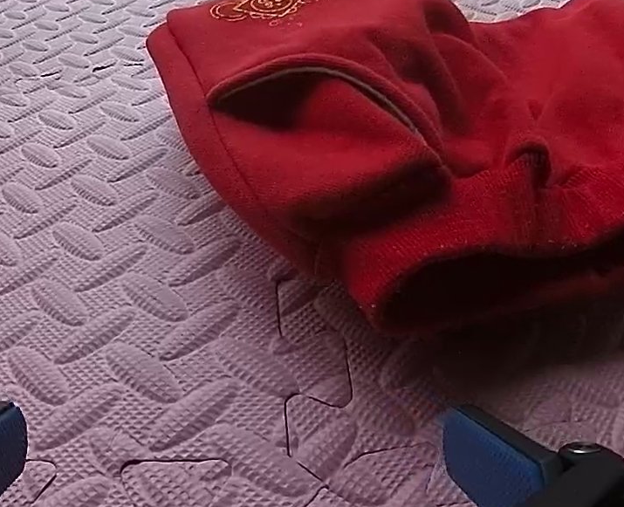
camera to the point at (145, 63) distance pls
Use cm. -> It's 40.2 centimeters away.
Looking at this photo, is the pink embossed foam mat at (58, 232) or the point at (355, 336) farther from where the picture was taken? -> The pink embossed foam mat at (58, 232) sits farther back.
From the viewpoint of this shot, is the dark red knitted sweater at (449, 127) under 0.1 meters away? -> no
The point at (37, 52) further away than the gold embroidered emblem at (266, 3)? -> yes
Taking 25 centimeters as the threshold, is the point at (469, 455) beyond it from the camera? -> no
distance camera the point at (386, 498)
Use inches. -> It's roughly 7.2 inches from the lens.
